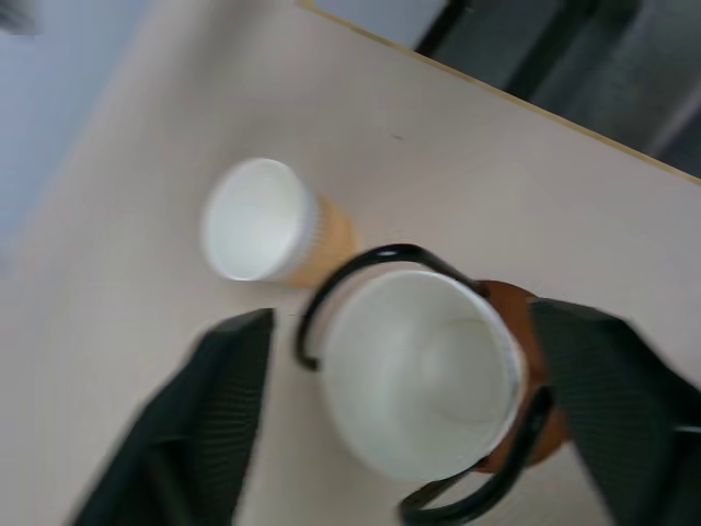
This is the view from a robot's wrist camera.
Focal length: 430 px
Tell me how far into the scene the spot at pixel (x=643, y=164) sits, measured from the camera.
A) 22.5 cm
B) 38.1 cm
A) 22.5 cm
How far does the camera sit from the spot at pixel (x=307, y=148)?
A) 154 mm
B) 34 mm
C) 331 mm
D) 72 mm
C) 331 mm
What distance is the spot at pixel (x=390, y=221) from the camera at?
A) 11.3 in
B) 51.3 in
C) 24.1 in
A) 11.3 in
